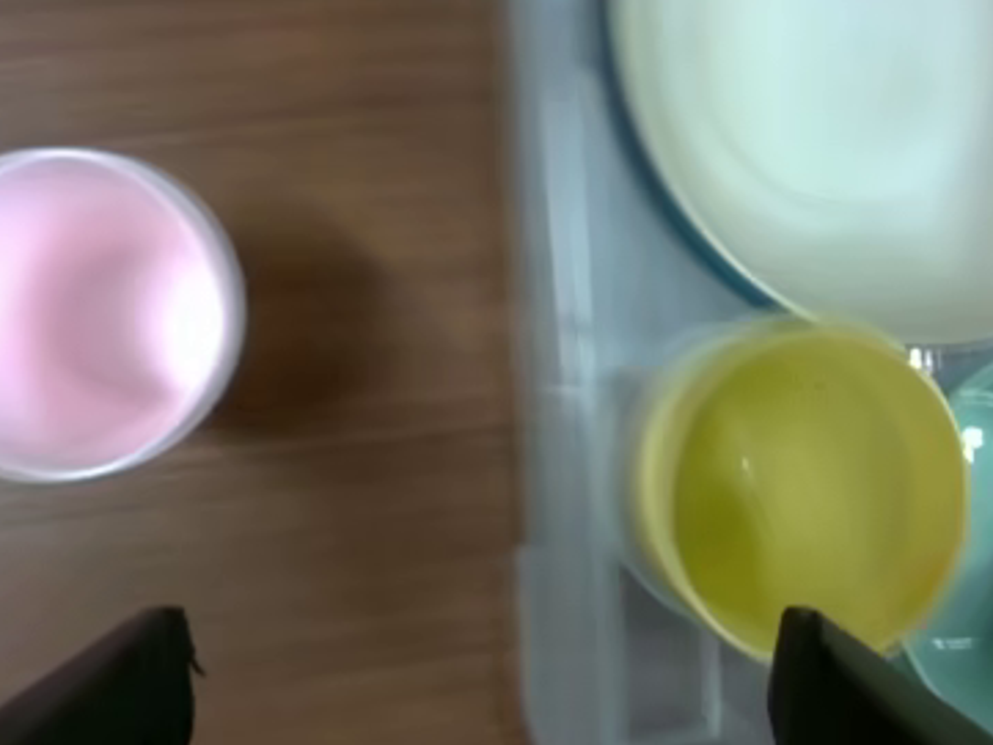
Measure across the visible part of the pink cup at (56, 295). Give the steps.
Actual size ≈ 7.9 cm
Endpoints: (56, 149), (56, 482)
Size in the image = 482 − 149 = 333 px
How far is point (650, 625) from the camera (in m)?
0.32
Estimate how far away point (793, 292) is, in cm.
27.3
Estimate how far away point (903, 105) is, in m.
0.31
